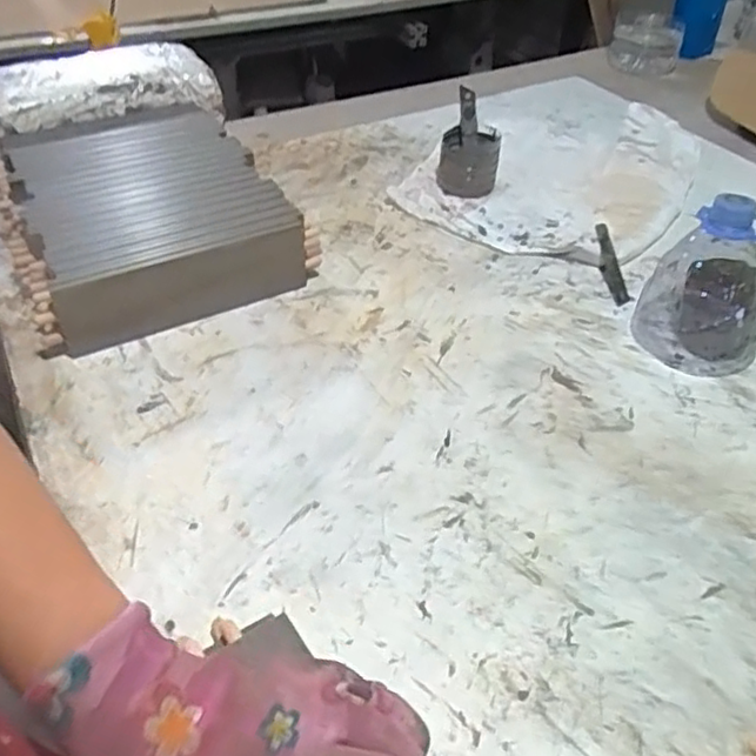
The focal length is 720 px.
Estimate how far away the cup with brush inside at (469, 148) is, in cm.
78.2
